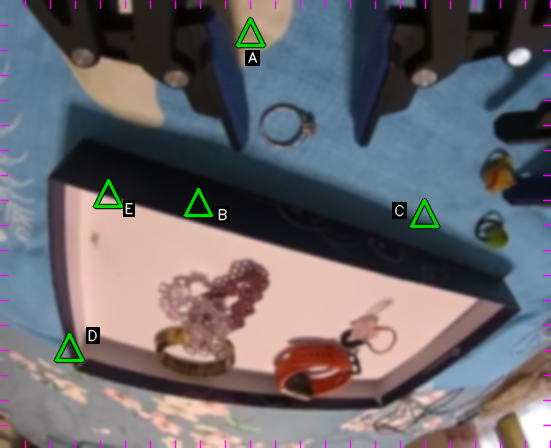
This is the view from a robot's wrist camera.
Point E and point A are 76 millimeters apart.
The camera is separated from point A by 101 millimeters.
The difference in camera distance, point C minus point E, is 56 millimeters.
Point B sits 123 millimeters from the camera.
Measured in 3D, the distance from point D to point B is 157 millimeters.
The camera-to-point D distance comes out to 178 millimeters.
